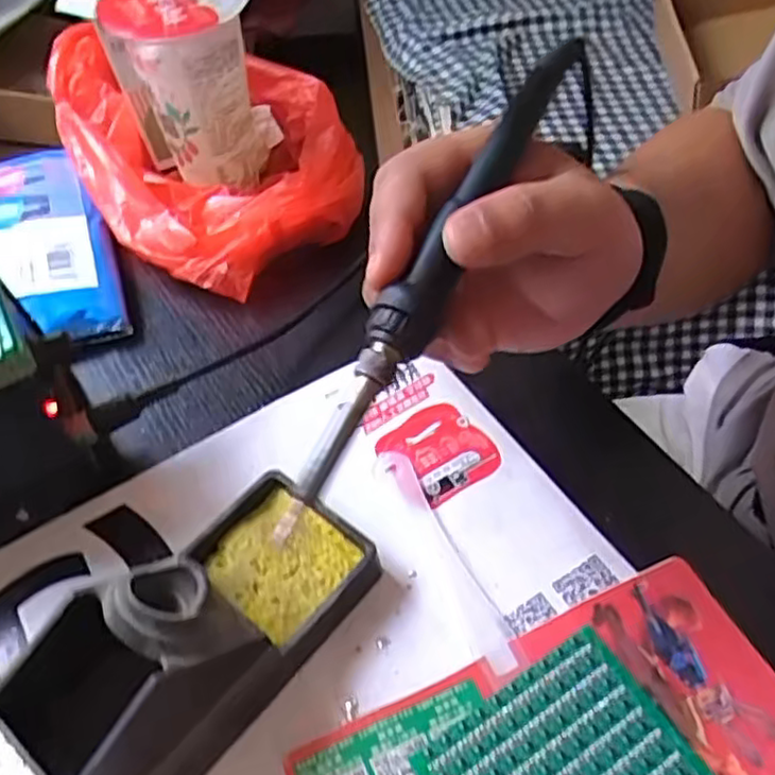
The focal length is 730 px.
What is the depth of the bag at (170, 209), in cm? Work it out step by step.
Opposite edges: (72, 163), (364, 163)
Actual size across the view ≈ 20.8 cm
Size in pixels = 364 - 72 = 292 px
Distance from the camera = focal length × actual size / size in pixels = 730 × 20.8 / 292 = 52.0 cm
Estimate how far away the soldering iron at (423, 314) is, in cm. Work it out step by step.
Opposite edges: (582, 56), (302, 473)
Actual size across the view ≈ 16.2 cm
Size in pixels = √((582 - 302)² + (473 - 56)²) = 502 px
Distance from the camera = focal length × actual size / size in pixels = 730 × 16.2 / 502 = 23.6 cm
